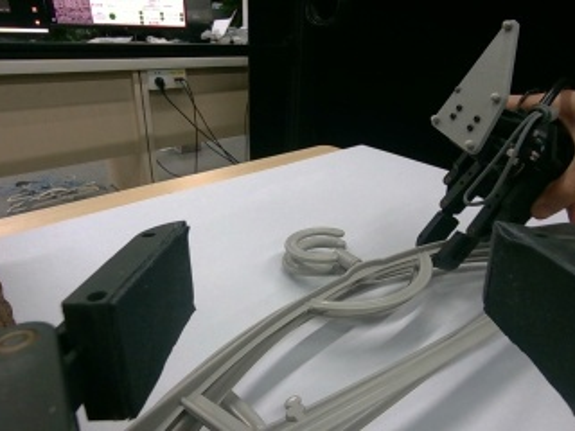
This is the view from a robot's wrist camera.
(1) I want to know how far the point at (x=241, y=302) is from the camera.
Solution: Roughly 32.3 centimetres.
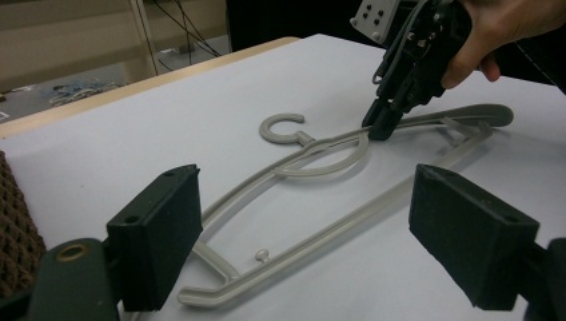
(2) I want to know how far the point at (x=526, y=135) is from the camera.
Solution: Roughly 34.0 centimetres.
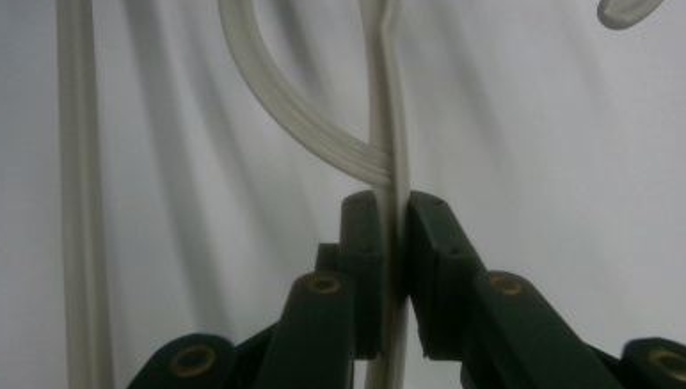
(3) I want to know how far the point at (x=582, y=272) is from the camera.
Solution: Roughly 18.0 centimetres.
